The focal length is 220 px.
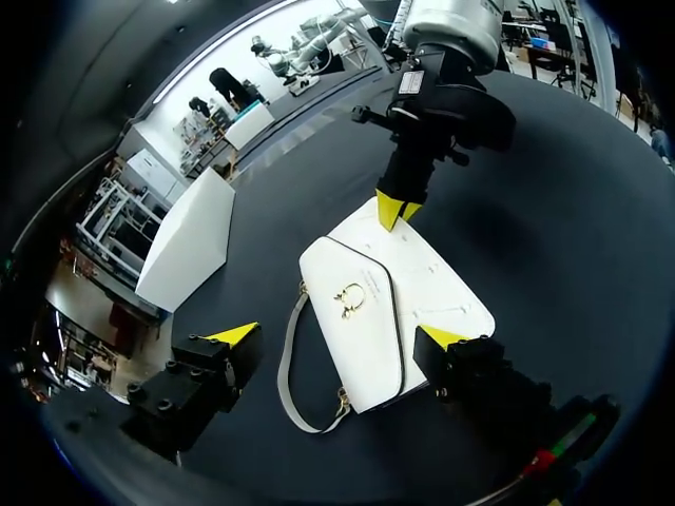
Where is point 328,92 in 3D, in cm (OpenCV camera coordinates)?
(-4.8, -90.7, 103.7)

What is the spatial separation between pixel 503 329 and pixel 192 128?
6.109 m

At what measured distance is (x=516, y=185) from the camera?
22.5 centimetres

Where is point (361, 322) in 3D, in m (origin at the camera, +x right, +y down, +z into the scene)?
(0.021, 0.062, 0.188)

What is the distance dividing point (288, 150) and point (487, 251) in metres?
0.697

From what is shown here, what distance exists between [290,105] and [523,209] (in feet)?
5.319

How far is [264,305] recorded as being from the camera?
0.347 metres

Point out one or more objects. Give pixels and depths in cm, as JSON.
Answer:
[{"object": "pale strap", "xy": [284, 382], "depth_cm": 24.7}, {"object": "gold clasp", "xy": [350, 297], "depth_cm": 20.7}, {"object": "handbag", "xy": [391, 307], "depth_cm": 17.7}]

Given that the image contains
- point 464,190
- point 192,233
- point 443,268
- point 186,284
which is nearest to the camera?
point 443,268

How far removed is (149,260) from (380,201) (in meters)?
0.640

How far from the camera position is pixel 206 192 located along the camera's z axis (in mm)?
565

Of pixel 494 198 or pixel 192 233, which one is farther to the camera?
pixel 192 233

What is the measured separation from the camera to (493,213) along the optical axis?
22.9cm

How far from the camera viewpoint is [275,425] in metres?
0.216

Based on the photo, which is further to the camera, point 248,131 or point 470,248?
point 248,131

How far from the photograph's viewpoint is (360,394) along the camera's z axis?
6.09 inches

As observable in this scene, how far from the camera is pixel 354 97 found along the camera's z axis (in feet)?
2.408

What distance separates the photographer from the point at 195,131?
4.047 meters
